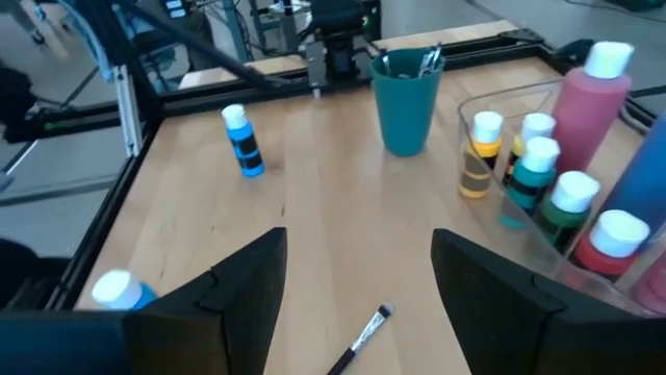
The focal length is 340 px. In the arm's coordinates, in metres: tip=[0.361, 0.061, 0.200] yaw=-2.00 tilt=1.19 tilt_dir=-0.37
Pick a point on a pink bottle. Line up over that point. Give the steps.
Pink bottle: pixel (597, 82)
Where the gripper would land: below the picture
Gap right in the picture: about 0.210 m
Gap up in the picture: about 0.206 m
Picture right, in the arm's axes = (cos(yaw), sin(yaw)) = (cos(-2.00), sin(-2.00)) = (-0.416, -0.909)
Picture up, in the arm's axes = (-sin(yaw), cos(yaw)) = (0.909, -0.416)
Move = gap right * picture right + gap up * picture up = 0.210 * (-0.416, -0.909) + 0.206 * (0.909, -0.416) = (0.100, -0.277) m
New position = tip + move = (0.361, 0.061) + (0.100, -0.277) = (0.461, -0.216) m
Length of the move = sqrt(0.100^2 + (-0.277)^2) = 0.294 m
Lined up before moving (within 0.02 m)? 0.294 >= 0.02, so no
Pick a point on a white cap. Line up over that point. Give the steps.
White cap: pixel (609, 57)
Where the gripper would land: below the picture
Gap right in the picture: about 0.215 m
Gap up in the picture: about 0.211 m
Picture right, in the arm's axes = (cos(yaw), sin(yaw)) = (cos(-2.00), sin(-2.00)) = (-0.416, -0.909)
Picture up, in the arm's axes = (-sin(yaw), cos(yaw)) = (0.909, -0.416)
Move = gap right * picture right + gap up * picture up = 0.215 * (-0.416, -0.909) + 0.211 * (0.909, -0.416) = (0.102, -0.283) m
New position = tip + move = (0.361, 0.061) + (0.102, -0.283) = (0.463, -0.222) m
Length of the move = sqrt(0.102^2 + (-0.283)^2) = 0.301 m
Lined up before moving (within 0.02 m)? 0.301 >= 0.02, so no
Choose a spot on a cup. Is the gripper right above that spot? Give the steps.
Cup: pixel (406, 93)
Where the gripper would land: below the picture
Gap right in the picture: about 0.060 m
Gap up in the picture: about 0.291 m
Picture right, in the arm's axes = (cos(yaw), sin(yaw)) = (cos(-2.00), sin(-2.00)) = (-0.416, -0.909)
Picture up, in the arm's axes = (-sin(yaw), cos(yaw)) = (0.909, -0.416)
Move = gap right * picture right + gap up * picture up = 0.060 * (-0.416, -0.909) + 0.291 * (0.909, -0.416) = (0.240, -0.176) m
New position = tip + move = (0.361, 0.061) + (0.240, -0.176) = (0.601, -0.115) m
Length of the move = sqrt(0.240^2 + (-0.176)^2) = 0.298 m
Lined up (within 0.02 m)? 0.298 >= 0.02, so no
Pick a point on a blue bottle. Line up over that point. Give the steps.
Blue bottle: pixel (239, 126)
Where the gripper would land: below the picture
Gap right in the picture: about -0.146 m
Gap up in the picture: about 0.294 m
Picture right, in the arm's axes = (cos(yaw), sin(yaw)) = (cos(-2.00), sin(-2.00)) = (-0.416, -0.909)
Picture up, in the arm's axes = (-sin(yaw), cos(yaw)) = (0.909, -0.416)
Move = gap right * picture right + gap up * picture up = -0.146 * (-0.416, -0.909) + 0.294 * (0.909, -0.416) = (0.328, 0.010) m
New position = tip + move = (0.361, 0.061) + (0.328, 0.010) = (0.689, 0.071) m
Length of the move = sqrt(0.328^2 + 0.010^2) = 0.328 m
Lined up before moving (within 0.02 m)? 0.328 >= 0.02, so no
